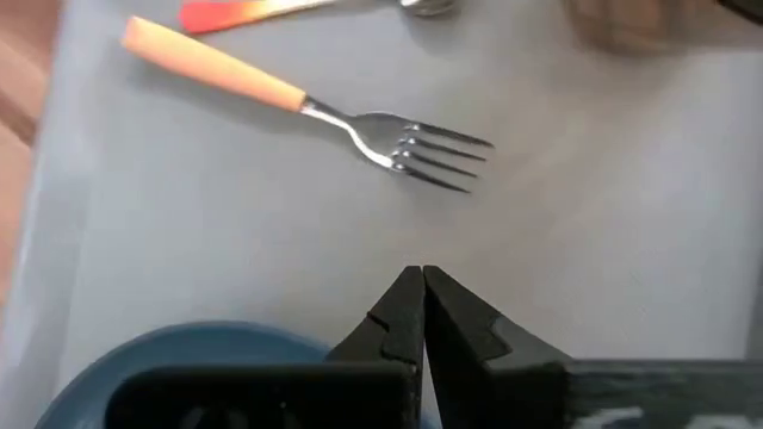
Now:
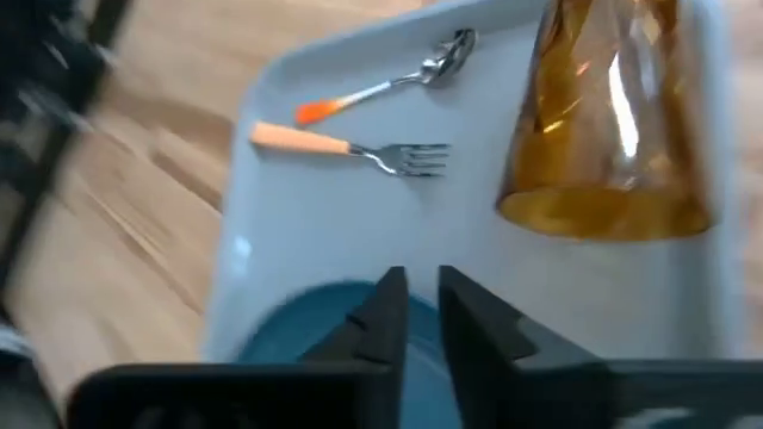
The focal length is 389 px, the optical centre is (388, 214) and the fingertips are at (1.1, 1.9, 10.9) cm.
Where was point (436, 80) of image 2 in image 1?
[424, 5]
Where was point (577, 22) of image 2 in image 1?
out of view
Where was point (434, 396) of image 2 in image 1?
out of view
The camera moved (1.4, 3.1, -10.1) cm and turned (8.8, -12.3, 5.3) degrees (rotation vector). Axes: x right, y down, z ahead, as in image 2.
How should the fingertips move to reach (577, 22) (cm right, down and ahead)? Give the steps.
Match in image 1: out of view, so can't triangulate
Estimated depth ≈ 12.7 cm
Right of the camera ≈ 6.3 cm
Down from the camera ≈ -6.4 cm
Offset = (right, down, depth) − fingertips = (6.3, -6.4, 12.7) − (1.1, 1.9, 10.9) = (5.2, -8.3, 1.8) cm
Would the fingertips close on that exact spot? no
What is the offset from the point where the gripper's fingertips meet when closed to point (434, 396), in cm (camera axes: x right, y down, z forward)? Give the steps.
Match in image 1: out of view, so can't triangulate
Estimated depth ≈ 24.0 cm
Right of the camera = (x − centre x) × depth ÷ focal length = (434 − 388) × 24.0 ÷ 389 = 2.8 cm
Down from the camera = (y − centre y) × depth ÷ focal length = (396 − 214) × 24.0 ÷ 389 = 11.2 cm
Offset = (right, down, depth) − fingertips = (2.8, 11.2, 24.0) − (1.1, 1.9, 10.9) = (1.7, 9.3, 13.1) cm
Would the fingertips close on that exact spot? no
